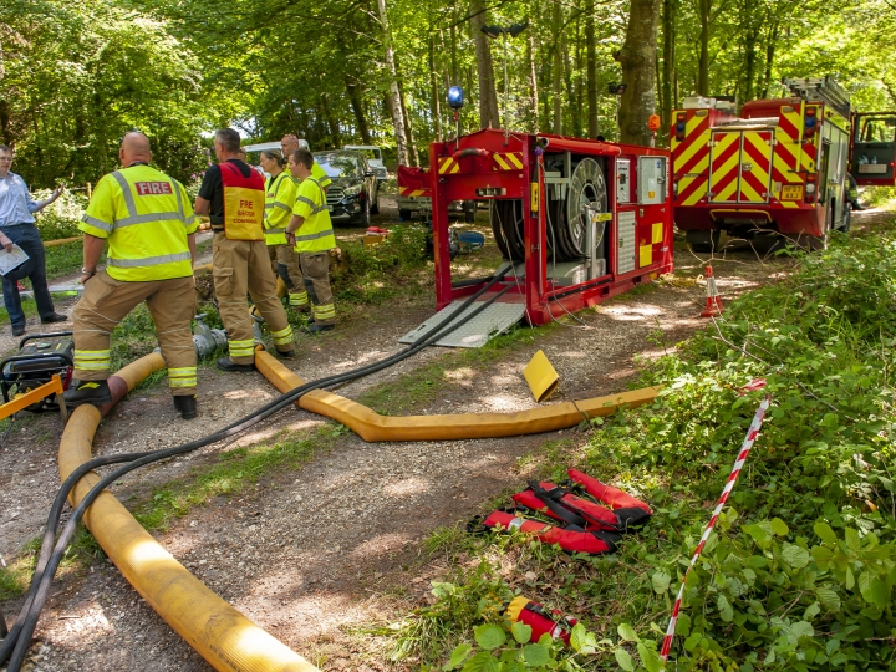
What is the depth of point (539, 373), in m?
5.379
